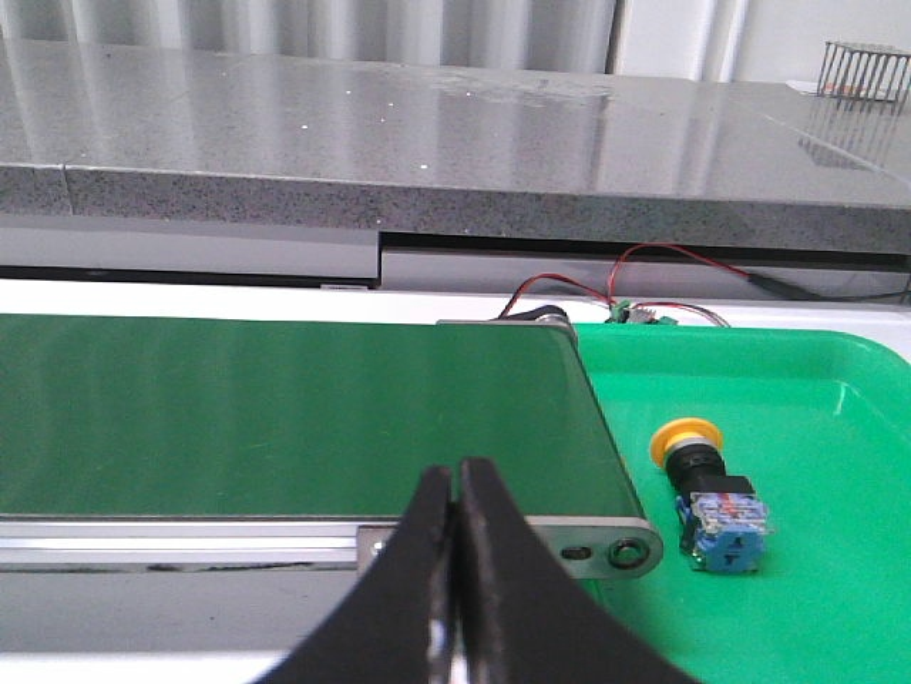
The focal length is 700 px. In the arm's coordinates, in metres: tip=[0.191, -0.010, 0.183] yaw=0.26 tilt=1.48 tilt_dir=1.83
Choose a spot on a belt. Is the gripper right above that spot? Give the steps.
Belt: pixel (286, 412)
Where the gripper would land: below the picture
Offset right in the picture ~ -0.078 m
Offset up in the picture ~ 0.175 m
Picture right, in the arm's axes = (cos(yaw), sin(yaw)) = (cos(0.26), sin(0.26)) = (0.966, 0.257)
Picture up, in the arm's axes = (-sin(yaw), cos(yaw)) = (-0.257, 0.966)
Move = offset right * picture right + offset up * picture up = -0.078 * (0.966, 0.257) + 0.175 * (-0.257, 0.966) = (-0.120, 0.149) m
Goal = tip + move = (0.191, -0.010) + (-0.120, 0.149) = (0.071, 0.139) m
Distance to move = sqrt((-0.120)**2 + 0.149**2) = 0.191 m
Lined up (within 0.02 m)? 0.191 >= 0.02, so no
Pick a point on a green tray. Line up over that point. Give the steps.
Green tray: pixel (840, 572)
Where the gripper would land: below the picture
Offset right in the picture ~ 0.180 m
Offset up in the picture ~ 0.161 m
Picture right, in the arm's axes = (cos(yaw), sin(yaw)) = (cos(0.26), sin(0.26)) = (0.966, 0.257)
Picture up, in the arm's axes = (-sin(yaw), cos(yaw)) = (-0.257, 0.966)
Move = offset right * picture right + offset up * picture up = 0.180 * (0.966, 0.257) + 0.161 * (-0.257, 0.966) = (0.133, 0.202) m
Goal = tip + move = (0.191, -0.010) + (0.133, 0.202) = (0.324, 0.192) m
Distance to move = sqrt(0.133**2 + 0.202**2) = 0.242 m
Already lined up (within 0.02 m)? 0.242 >= 0.02, so no
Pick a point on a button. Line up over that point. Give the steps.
Button: pixel (708, 493)
Where the gripper would land: below the picture
Offset right in the picture ~ 0.119 m
Offset up in the picture ~ 0.177 m
Picture right, in the arm's axes = (cos(yaw), sin(yaw)) = (cos(0.26), sin(0.26)) = (0.966, 0.257)
Picture up, in the arm's axes = (-sin(yaw), cos(yaw)) = (-0.257, 0.966)
Move = offset right * picture right + offset up * picture up = 0.119 * (0.966, 0.257) + 0.177 * (-0.257, 0.966) = (0.069, 0.202) m
Goal = tip + move = (0.191, -0.010) + (0.069, 0.202) = (0.260, 0.192) m
Distance to move = sqrt(0.069**2 + 0.202**2) = 0.213 m
Already lined up (within 0.02 m)? 0.213 >= 0.02, so no
